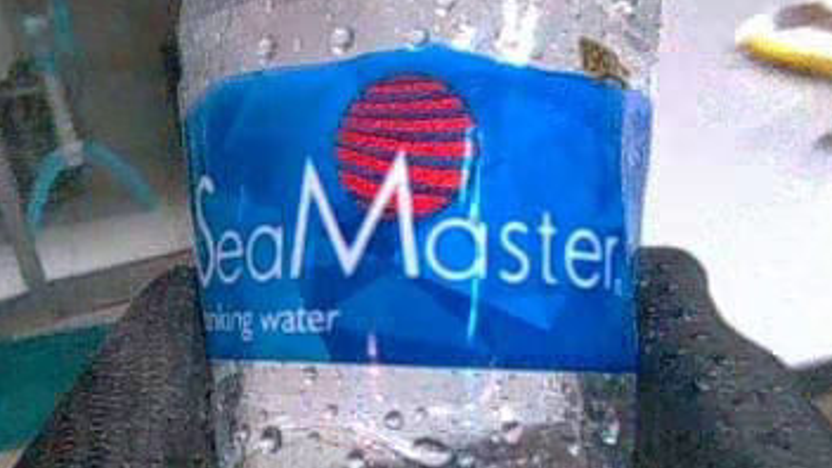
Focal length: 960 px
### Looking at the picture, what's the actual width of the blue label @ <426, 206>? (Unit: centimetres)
2.5cm

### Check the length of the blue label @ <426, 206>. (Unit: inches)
1.5in

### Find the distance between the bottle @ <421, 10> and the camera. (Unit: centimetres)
7.9cm

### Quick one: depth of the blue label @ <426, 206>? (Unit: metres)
0.076m

